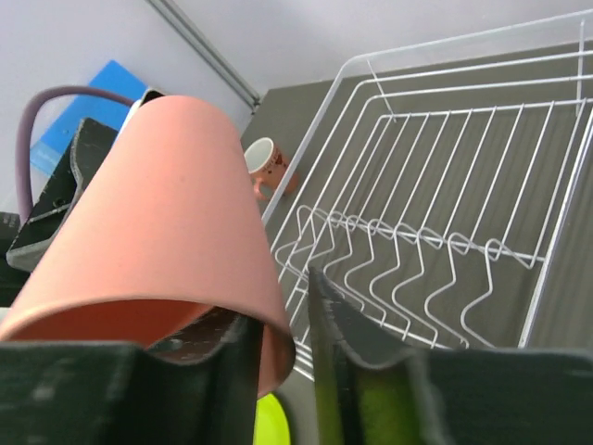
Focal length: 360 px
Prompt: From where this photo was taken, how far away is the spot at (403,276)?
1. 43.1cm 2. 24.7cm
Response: 1. 43.1cm

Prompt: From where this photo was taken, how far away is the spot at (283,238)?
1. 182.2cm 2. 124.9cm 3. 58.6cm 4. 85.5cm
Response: 3. 58.6cm

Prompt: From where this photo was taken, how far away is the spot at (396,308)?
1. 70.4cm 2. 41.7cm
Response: 2. 41.7cm

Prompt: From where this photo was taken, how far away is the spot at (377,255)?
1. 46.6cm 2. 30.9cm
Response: 1. 46.6cm

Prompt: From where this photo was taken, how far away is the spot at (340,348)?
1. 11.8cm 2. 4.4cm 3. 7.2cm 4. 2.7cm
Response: 3. 7.2cm

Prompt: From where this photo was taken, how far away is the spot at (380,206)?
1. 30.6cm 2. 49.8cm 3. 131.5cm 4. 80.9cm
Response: 2. 49.8cm

